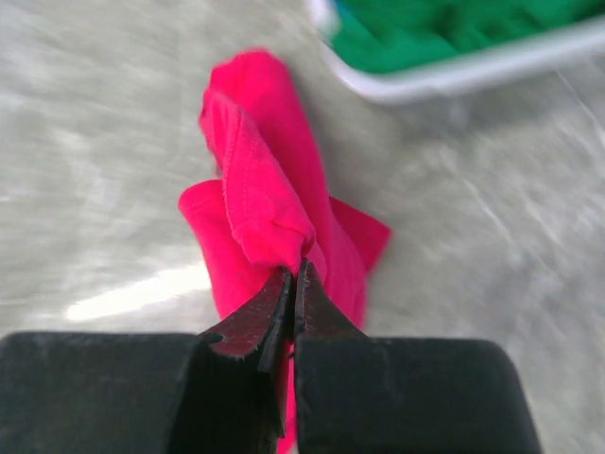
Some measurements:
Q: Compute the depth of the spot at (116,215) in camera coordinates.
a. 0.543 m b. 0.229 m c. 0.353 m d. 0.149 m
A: c
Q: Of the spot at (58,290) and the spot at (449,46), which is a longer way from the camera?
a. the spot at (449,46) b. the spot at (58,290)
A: b
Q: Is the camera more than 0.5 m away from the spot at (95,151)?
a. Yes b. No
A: b
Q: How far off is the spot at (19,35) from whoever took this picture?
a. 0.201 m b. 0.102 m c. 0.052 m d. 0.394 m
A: d
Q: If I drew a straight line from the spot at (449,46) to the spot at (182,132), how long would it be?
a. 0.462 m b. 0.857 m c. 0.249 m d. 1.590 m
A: c
